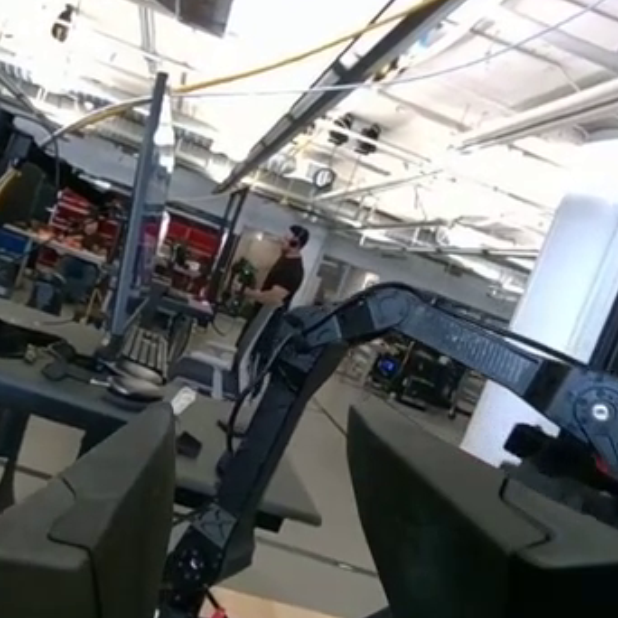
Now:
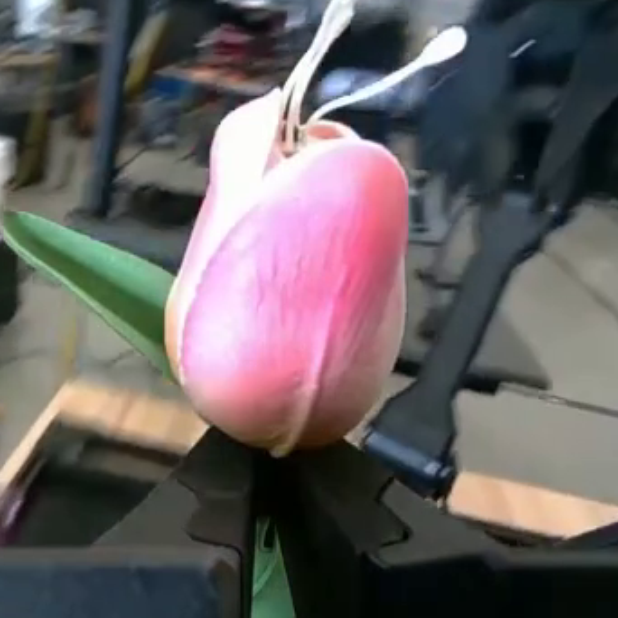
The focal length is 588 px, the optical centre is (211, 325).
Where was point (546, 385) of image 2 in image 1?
[319, 522]
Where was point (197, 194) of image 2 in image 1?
[28, 328]
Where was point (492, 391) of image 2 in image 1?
[276, 529]
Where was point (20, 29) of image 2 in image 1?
out of view
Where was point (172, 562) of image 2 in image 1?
on the gripper
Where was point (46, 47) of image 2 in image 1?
out of view
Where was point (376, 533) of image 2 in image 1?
on the gripper
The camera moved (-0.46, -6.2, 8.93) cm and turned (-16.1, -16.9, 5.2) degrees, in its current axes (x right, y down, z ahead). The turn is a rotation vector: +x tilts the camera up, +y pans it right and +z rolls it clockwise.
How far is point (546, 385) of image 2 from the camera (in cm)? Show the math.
In image 1: (319, 522)
Lens distortion: small
With the camera's turn undone = (319, 522) rotated by (16.1, 16.9, -5.2) degrees = (516, 341)
Disparity in y = 341 - 385 = -44 px
Pixels from centre = 341 - 325 = 16 px
Depth = (focal length * move down - pixels from centre * move ahead) / disparity = (588 * (-6.2) - 16 * 8.93) / (-44) = (-3645.6 - 142.88) / (-44) = -3788.48 / (-44) = 86.1 cm
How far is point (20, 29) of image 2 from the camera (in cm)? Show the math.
In image 1: out of view, so can't triangulate
Estimated depth: about 477.0 cm
